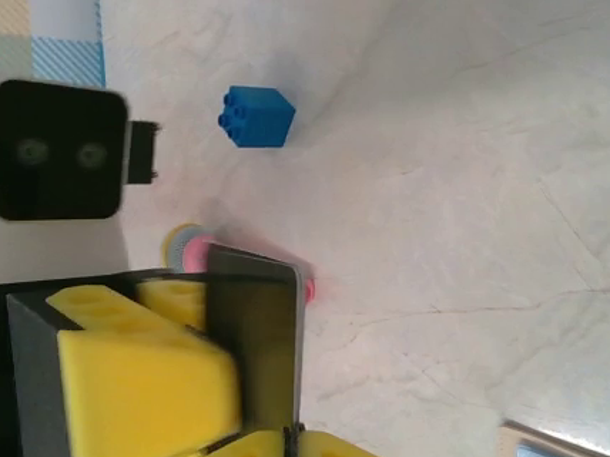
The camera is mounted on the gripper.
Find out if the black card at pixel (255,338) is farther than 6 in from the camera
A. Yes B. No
B.

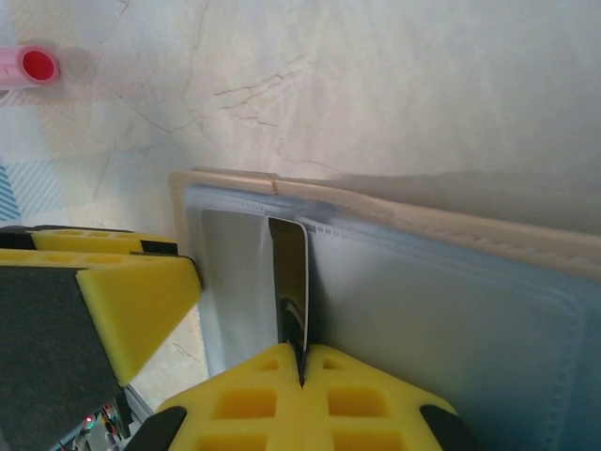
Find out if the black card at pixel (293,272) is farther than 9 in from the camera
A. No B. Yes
A.

